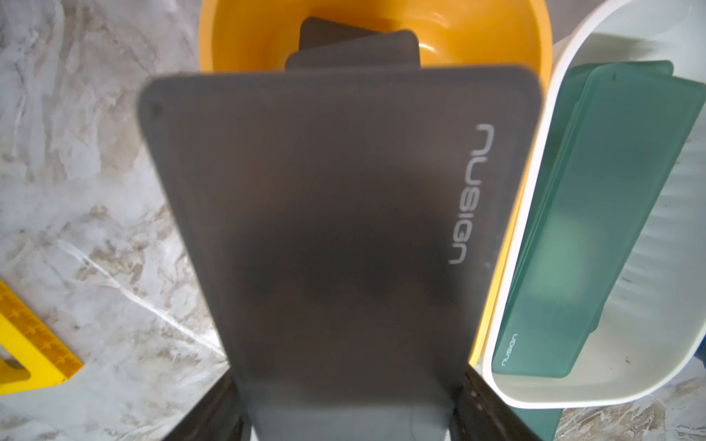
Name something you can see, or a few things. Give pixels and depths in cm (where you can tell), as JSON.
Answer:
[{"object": "yellow storage box", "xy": [477, 38], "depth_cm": 13.8}, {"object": "black pencil case", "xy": [335, 229]}]

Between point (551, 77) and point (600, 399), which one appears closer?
point (551, 77)

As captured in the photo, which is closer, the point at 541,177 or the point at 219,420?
the point at 219,420

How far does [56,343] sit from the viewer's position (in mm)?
211

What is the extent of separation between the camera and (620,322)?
21.2cm

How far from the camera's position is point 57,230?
0.188 metres

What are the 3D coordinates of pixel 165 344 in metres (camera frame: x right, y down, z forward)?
(-0.165, 0.096, 0.222)

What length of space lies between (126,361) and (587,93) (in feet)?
1.281

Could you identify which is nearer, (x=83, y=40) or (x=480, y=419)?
(x=480, y=419)

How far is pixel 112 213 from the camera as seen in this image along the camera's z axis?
0.187 metres

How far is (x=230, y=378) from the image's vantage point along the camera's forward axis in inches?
3.12

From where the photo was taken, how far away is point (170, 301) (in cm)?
21.1

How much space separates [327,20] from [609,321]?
12.52 inches

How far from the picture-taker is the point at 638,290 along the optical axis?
0.203 m

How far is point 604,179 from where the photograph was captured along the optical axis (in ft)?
0.495

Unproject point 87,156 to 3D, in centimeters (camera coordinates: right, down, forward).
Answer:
(-18.5, -4.9, 17.5)

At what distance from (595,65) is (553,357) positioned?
0.183m

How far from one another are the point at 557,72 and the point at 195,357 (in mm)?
317
